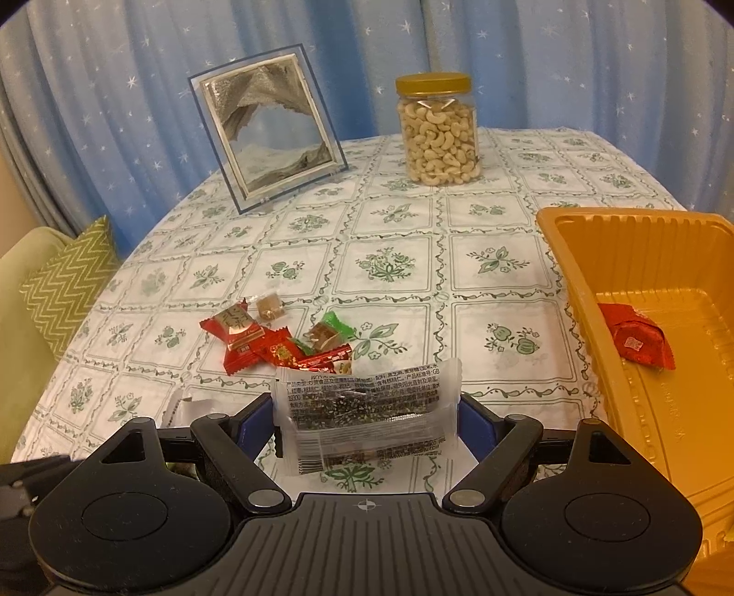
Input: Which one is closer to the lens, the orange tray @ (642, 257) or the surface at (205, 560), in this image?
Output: surface at (205, 560)
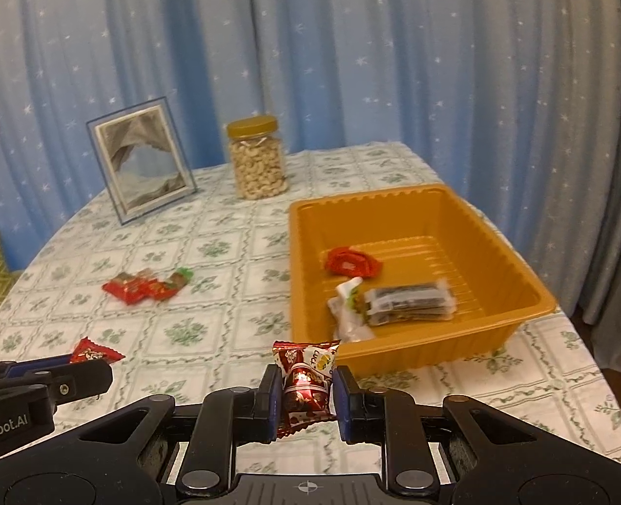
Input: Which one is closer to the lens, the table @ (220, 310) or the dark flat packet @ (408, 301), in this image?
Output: dark flat packet
